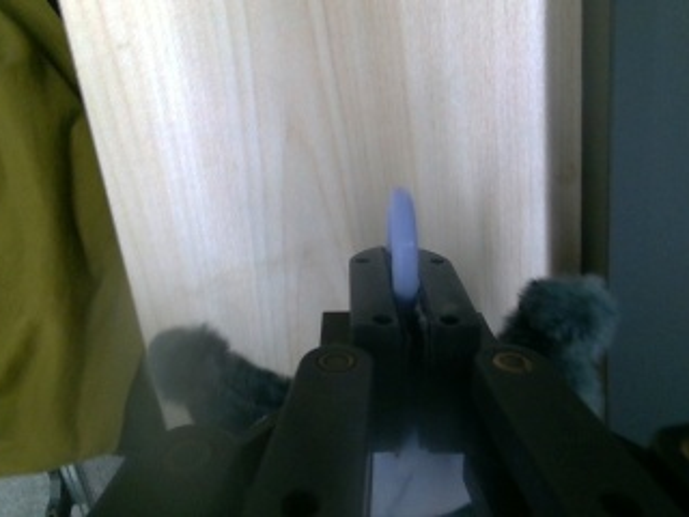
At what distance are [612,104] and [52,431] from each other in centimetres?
32.4

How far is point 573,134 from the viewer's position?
132 millimetres

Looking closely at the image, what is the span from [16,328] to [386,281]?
22.2 cm

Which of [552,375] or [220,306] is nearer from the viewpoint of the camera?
[552,375]

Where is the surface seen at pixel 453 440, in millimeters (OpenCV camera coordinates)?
(19, 31, 80)

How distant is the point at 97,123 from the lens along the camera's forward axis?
16.2 centimetres

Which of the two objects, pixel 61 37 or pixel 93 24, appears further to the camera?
pixel 61 37

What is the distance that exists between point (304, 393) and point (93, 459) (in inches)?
12.31

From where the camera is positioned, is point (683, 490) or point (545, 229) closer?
point (683, 490)

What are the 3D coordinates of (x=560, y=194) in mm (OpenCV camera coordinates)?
(64, -19, 137)

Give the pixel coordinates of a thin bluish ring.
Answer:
(401,250)

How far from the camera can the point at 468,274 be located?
14.9cm

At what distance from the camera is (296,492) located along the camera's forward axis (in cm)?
4.9

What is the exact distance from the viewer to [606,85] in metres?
0.12

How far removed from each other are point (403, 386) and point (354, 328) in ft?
0.04

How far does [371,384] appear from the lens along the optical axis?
0.07 m

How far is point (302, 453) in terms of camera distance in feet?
0.18

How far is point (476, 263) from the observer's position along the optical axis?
5.81 inches
